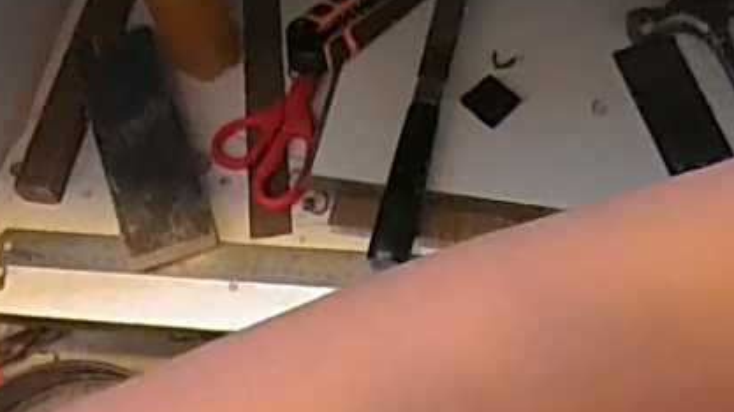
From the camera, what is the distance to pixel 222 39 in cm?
74.0

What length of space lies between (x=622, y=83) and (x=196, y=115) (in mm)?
301

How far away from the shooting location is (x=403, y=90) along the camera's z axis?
2.117ft

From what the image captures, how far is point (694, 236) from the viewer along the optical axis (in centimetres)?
16.7

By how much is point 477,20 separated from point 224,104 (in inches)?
7.72

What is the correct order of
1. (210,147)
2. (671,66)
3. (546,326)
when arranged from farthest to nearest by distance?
(210,147) → (671,66) → (546,326)

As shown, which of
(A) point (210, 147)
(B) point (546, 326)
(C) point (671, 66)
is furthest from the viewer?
(A) point (210, 147)

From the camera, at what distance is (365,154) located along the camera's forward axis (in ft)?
2.08

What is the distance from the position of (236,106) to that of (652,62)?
299 mm

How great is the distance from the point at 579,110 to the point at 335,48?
170 millimetres

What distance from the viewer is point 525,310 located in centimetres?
16.0

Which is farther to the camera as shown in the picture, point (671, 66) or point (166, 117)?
point (166, 117)

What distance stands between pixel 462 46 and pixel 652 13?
0.13 meters

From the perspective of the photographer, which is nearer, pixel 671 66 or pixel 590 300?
pixel 590 300

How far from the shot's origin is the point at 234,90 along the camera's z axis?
2.409ft

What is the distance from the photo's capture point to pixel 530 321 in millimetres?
159

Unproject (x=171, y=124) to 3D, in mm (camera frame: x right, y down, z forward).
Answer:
(-138, -58, 707)

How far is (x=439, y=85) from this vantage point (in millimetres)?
647

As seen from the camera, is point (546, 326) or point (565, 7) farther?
point (565, 7)

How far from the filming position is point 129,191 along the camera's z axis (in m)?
0.67

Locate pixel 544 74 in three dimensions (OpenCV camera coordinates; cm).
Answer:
(11.8, -8.7, 64.9)

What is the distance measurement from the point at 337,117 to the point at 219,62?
5.20 inches

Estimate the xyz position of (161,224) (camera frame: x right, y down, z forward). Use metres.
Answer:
(-0.135, 0.012, 0.658)
